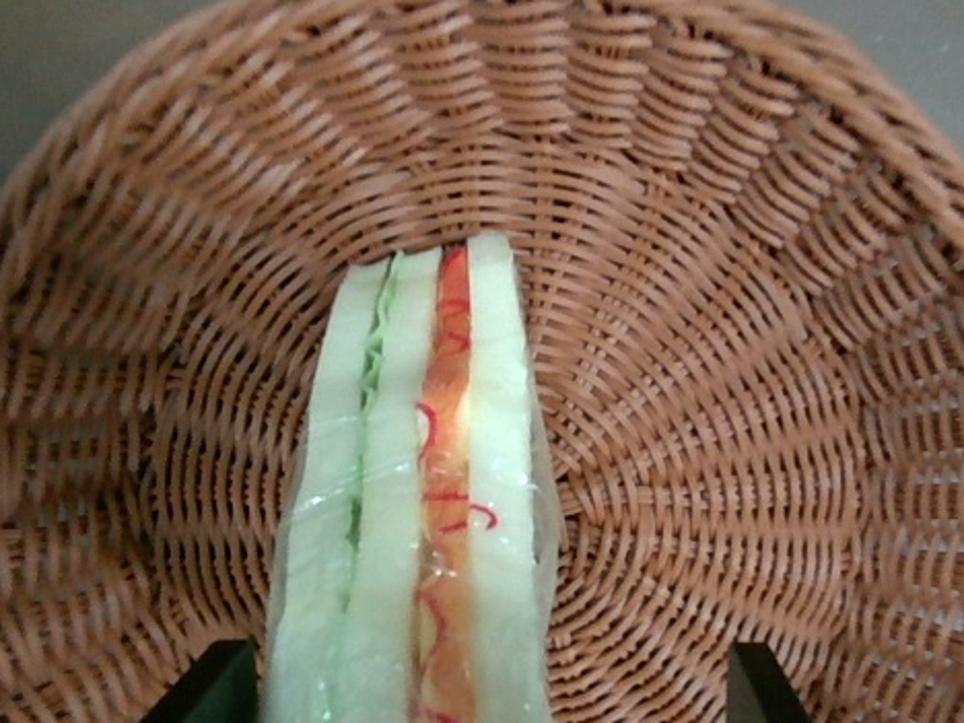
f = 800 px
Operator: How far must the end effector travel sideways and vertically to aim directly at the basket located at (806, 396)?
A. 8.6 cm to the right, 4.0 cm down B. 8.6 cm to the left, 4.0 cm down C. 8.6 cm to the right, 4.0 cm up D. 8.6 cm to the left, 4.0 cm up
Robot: C
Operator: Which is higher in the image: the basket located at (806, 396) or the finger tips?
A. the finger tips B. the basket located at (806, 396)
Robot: B
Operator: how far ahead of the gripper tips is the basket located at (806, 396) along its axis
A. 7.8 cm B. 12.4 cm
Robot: A
